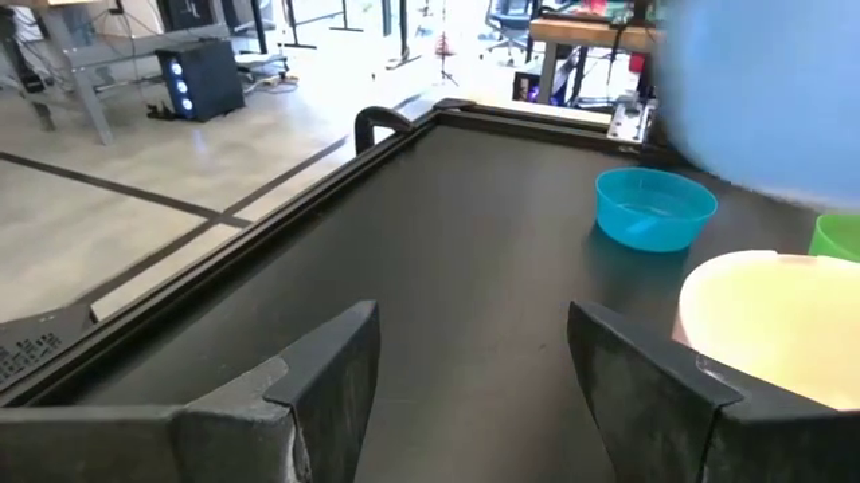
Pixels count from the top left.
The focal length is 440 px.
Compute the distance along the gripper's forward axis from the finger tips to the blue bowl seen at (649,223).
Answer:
About 11.8 inches.
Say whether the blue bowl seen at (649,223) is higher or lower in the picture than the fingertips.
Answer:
Higher.
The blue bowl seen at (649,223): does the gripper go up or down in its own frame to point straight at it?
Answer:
Down.
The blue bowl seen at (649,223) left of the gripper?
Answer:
No.
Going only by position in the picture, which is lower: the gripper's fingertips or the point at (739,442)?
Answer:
The point at (739,442).
